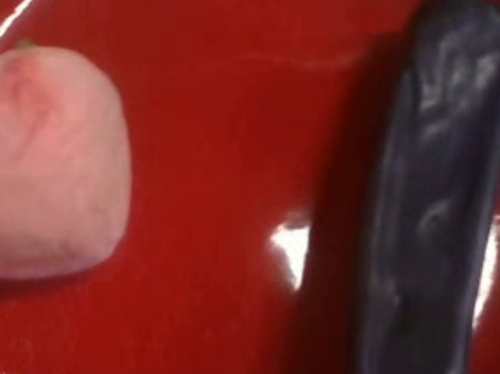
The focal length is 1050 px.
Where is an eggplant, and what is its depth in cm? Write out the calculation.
Location: (427, 280)
Endpoints: (357, 273), (478, 289)
Span in pixels = √((478 - 357)² + (289 - 273)²) = 122 px
True span ≈ 3.2 cm
Distance from the camera = focal length · true span / span in pixels = 1050 · 3.2 / 122 = 27.5 cm
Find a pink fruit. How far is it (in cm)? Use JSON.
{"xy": [13, 164], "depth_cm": 26.5}
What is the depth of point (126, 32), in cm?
34.1
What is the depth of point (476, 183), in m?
0.295
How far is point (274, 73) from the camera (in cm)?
34.1
